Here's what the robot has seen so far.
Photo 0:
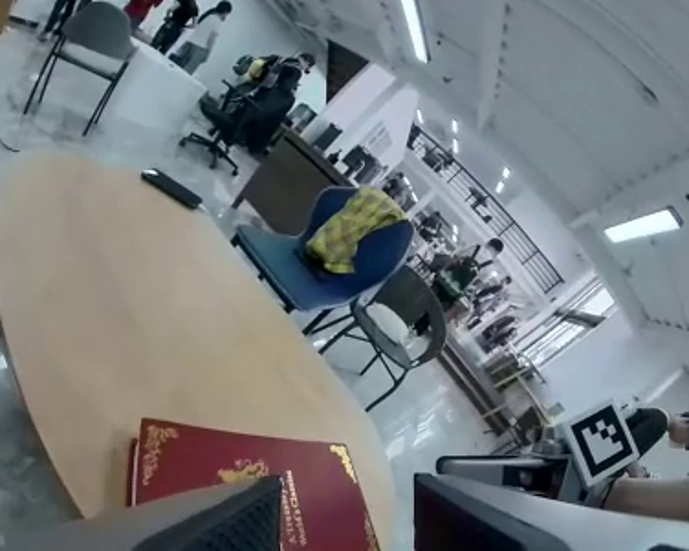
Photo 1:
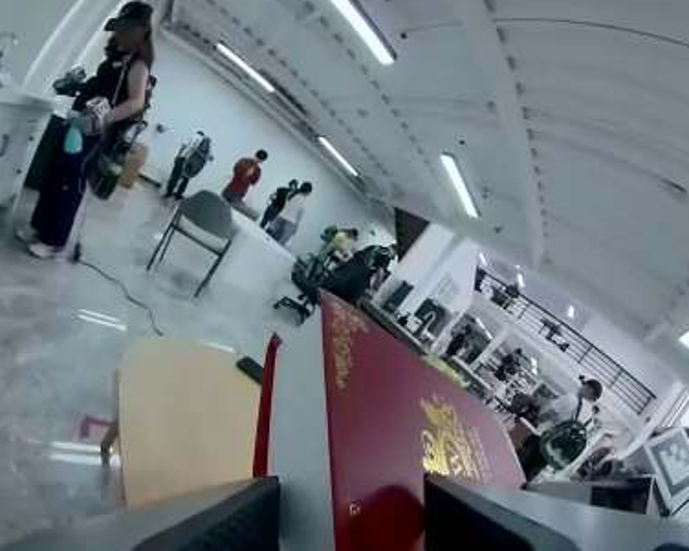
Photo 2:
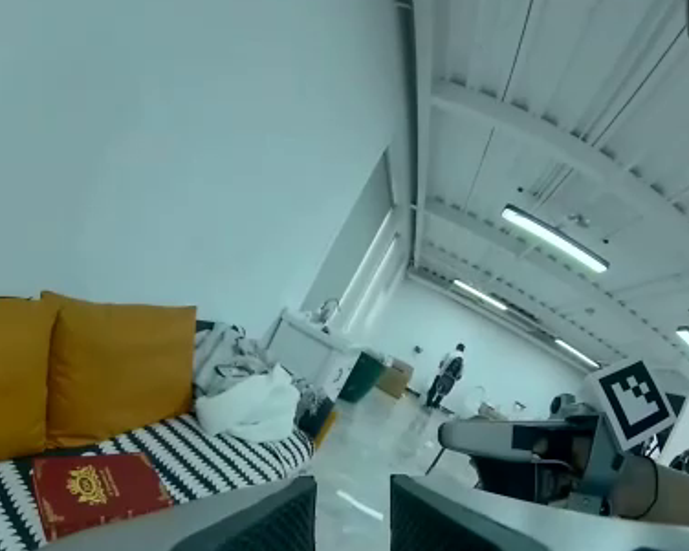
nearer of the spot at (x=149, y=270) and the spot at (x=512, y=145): the spot at (x=149, y=270)
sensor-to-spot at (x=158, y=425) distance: 0.69 metres
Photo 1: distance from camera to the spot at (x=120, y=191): 3.20 metres
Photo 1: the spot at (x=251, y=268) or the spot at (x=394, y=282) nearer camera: the spot at (x=251, y=268)
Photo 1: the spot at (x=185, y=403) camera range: 0.53 metres
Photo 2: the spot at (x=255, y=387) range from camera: 0.94 metres
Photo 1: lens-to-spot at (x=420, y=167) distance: 4.50 metres
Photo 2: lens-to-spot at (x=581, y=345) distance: 4.08 metres
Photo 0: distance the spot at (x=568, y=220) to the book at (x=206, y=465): 4.57 metres
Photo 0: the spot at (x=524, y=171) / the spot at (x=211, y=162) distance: 3.94 metres
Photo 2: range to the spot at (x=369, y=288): 4.25 metres
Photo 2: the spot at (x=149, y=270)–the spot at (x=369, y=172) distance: 1.79 metres
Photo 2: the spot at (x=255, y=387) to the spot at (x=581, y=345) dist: 5.72 metres
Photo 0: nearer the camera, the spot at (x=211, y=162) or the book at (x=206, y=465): the book at (x=206, y=465)
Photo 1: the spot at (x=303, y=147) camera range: 5.35 metres
